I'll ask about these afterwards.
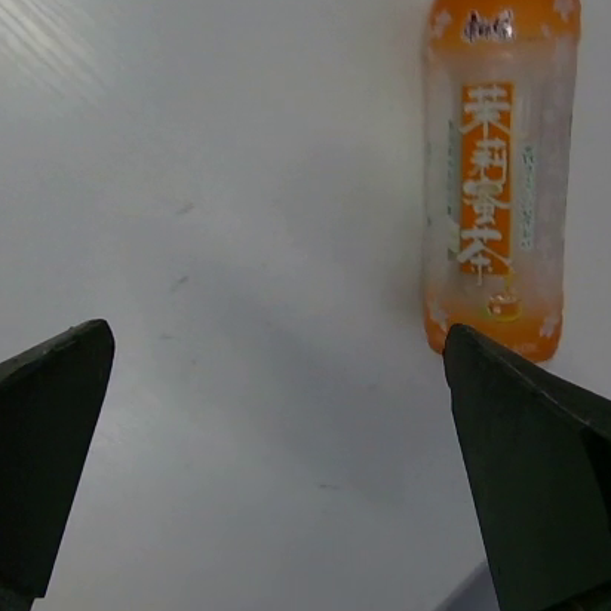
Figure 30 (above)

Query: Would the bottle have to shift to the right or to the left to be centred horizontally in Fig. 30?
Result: left
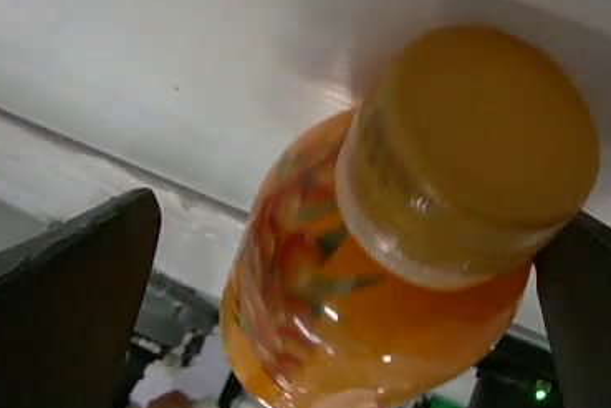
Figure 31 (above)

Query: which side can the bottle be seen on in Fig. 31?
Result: right
